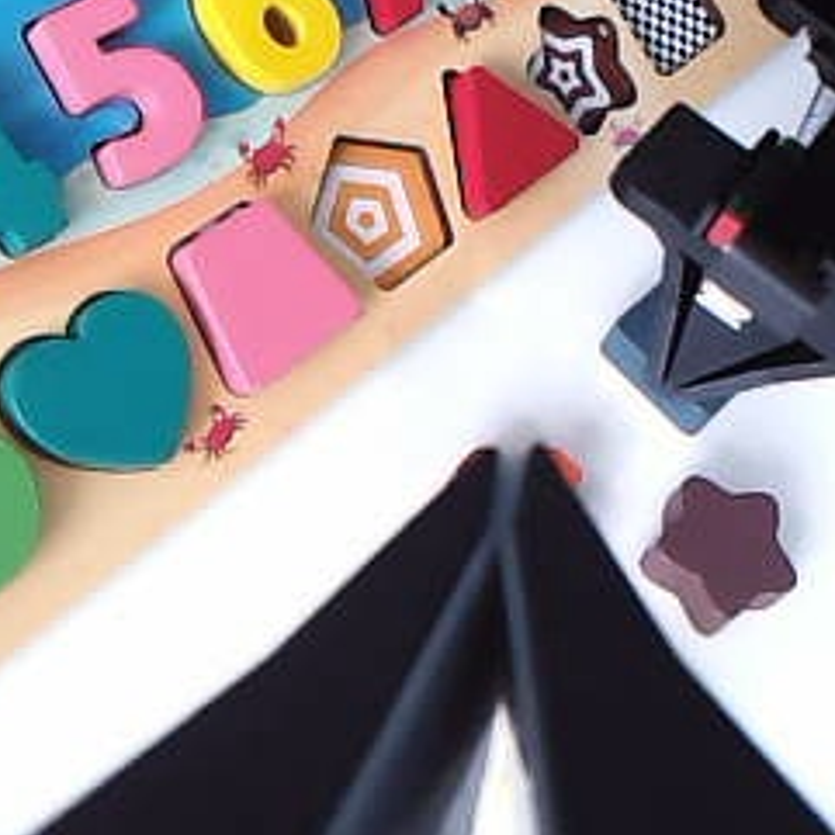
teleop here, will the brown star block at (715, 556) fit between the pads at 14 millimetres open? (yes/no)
No
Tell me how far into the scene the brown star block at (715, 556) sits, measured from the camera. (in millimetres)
362 millimetres
